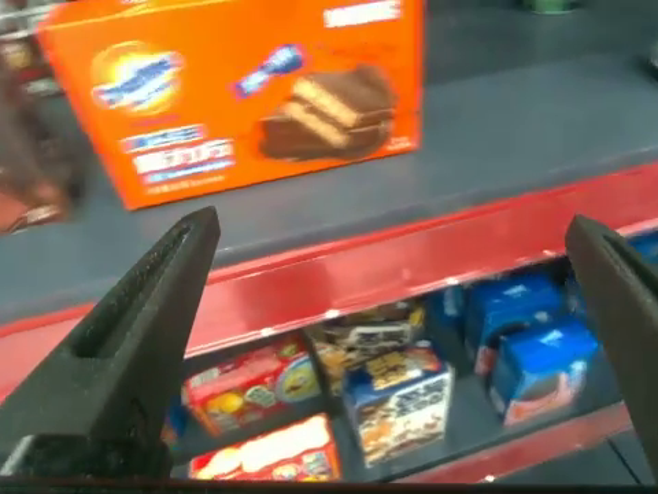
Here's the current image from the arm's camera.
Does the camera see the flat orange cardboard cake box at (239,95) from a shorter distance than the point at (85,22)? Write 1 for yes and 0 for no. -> 0
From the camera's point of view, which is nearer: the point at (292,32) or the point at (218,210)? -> the point at (292,32)
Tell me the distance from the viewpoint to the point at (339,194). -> 0.263 m
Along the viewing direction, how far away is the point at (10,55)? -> 0.369 m
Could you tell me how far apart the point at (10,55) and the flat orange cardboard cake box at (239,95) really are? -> 0.253 m
